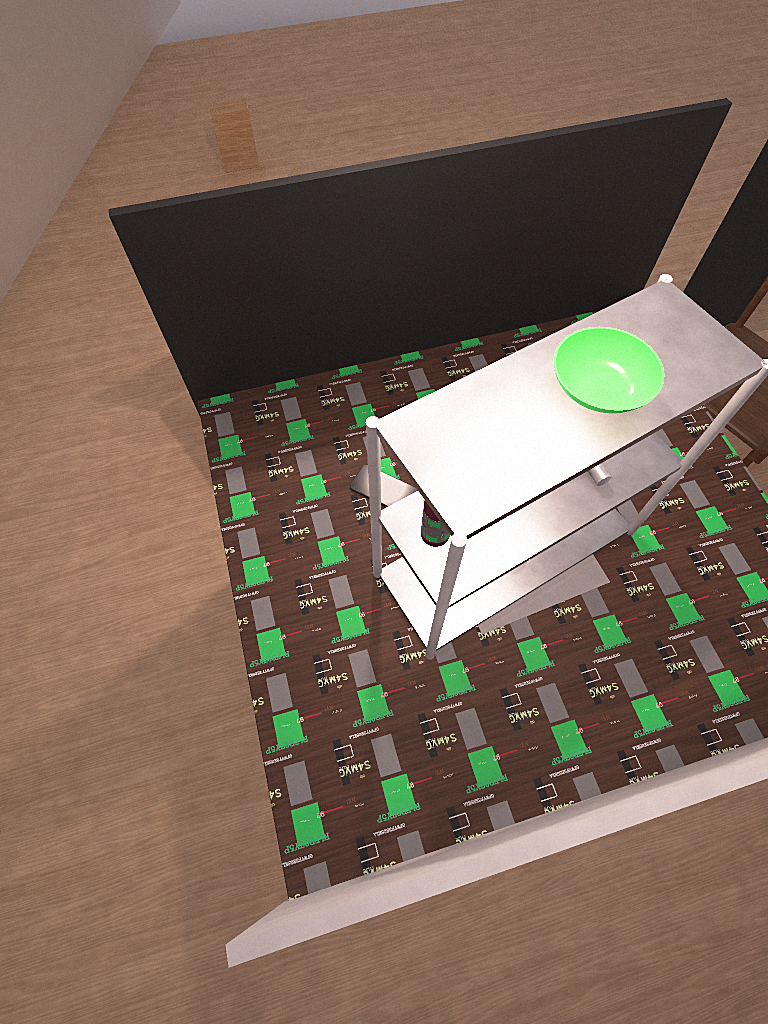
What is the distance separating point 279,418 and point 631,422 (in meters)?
0.860

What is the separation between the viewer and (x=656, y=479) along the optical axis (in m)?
1.009

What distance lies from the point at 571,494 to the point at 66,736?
184.4cm

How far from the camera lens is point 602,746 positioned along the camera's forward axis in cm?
105.8

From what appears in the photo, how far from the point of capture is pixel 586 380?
78.6 centimetres

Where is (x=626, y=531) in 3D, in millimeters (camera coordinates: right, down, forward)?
(508, 41, 1241)

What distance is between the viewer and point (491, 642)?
1.147 meters

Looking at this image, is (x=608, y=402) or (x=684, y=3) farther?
(x=684, y=3)

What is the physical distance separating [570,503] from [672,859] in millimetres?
1449

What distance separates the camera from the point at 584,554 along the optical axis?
121.7 cm

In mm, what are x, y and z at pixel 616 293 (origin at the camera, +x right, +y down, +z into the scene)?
(598, -562, 1525)

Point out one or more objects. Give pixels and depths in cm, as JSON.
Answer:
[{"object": "bowl", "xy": [608, 370], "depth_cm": 79.4}]

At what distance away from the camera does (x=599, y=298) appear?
1522 millimetres

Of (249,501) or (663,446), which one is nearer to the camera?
(663,446)

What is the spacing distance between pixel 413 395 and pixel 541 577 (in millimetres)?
536

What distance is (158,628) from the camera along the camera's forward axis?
213.4 cm

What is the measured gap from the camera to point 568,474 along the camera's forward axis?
72.2 centimetres
